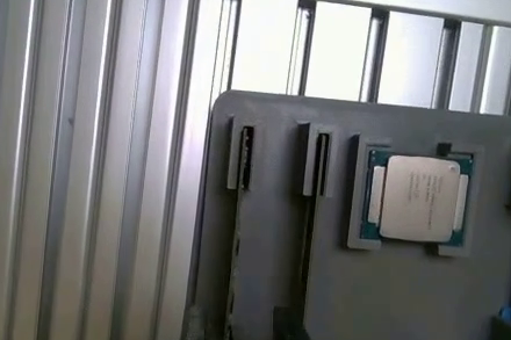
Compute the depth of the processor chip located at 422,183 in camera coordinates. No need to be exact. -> About 23 centimeters.
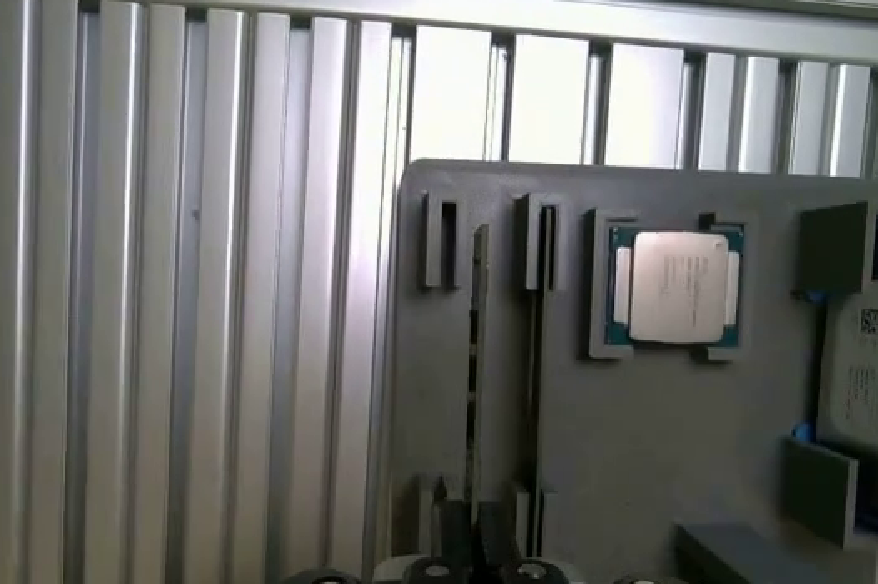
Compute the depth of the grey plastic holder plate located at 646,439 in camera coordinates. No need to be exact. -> About 26 centimeters.
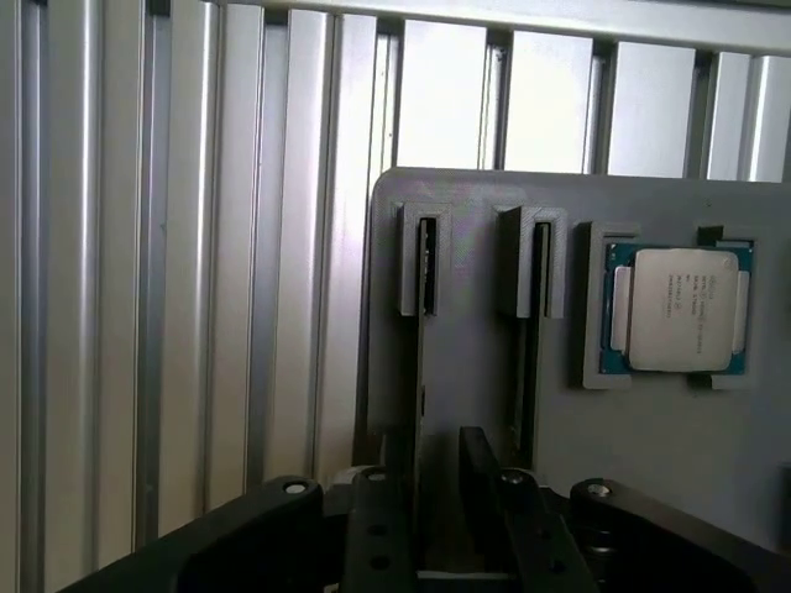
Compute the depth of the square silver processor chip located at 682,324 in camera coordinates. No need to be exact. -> About 17 centimeters.
